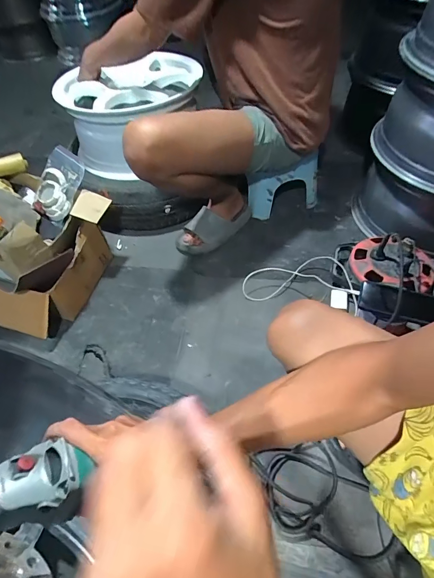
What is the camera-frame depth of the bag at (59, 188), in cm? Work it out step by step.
Edges: (71, 152), (47, 217)
Physical size across the view ~ 19.0 cm
Size in the image = sqrt((71 - 47)**2 + (217 - 152)**2) = 69 px
Focal length ~ 350 px
Distance = focal length * physical size / size in the image = 350 * 19.0 / 69 = 96.4 cm
